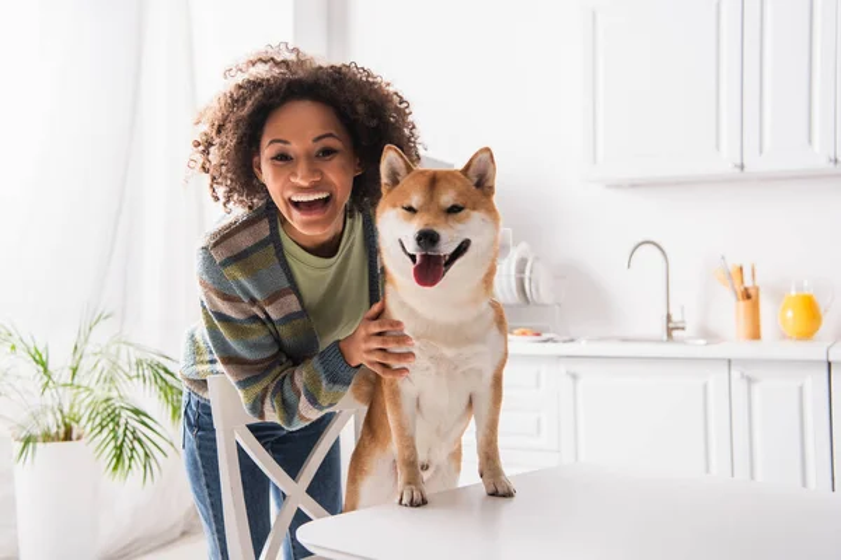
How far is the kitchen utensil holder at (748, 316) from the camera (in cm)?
325.6
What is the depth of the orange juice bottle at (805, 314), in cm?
313.3
